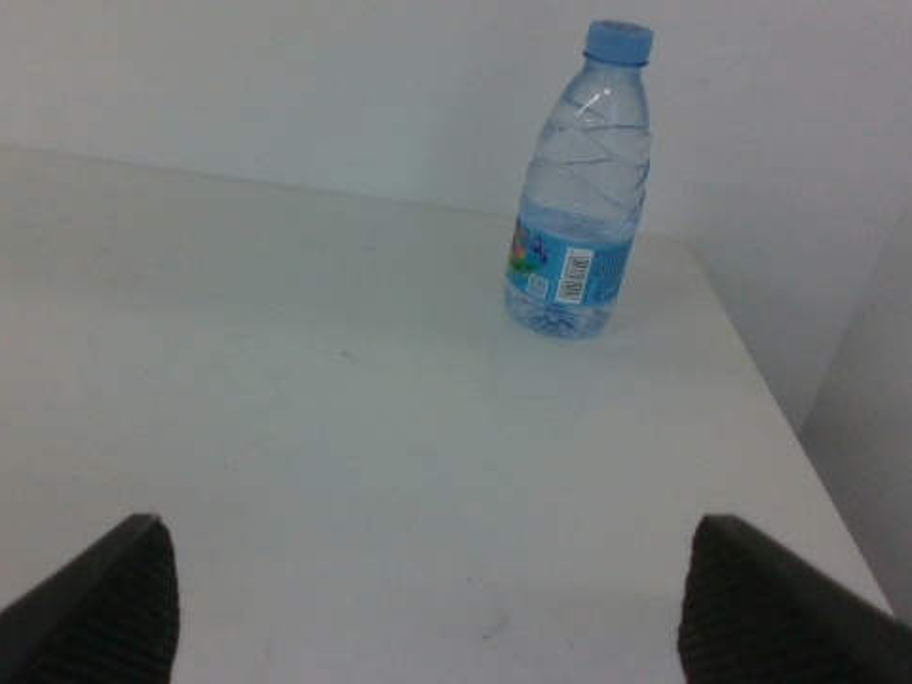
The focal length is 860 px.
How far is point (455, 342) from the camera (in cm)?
47.3
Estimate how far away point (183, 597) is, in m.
0.301
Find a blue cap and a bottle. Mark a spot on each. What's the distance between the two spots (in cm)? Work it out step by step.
Blue cap: pixel (616, 40), depth ≈ 42.1 cm
Bottle: pixel (584, 189), depth ≈ 44.7 cm
Difference in the image plane ≈ 6.8 cm
Depth difference = 44.7 − 42.1 = 2.6 cm
Straight-line distance = √(difference in the image plane² + depth difference²) = √(6.8² + 2.6²) = 7.3 cm
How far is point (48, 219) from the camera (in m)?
0.534
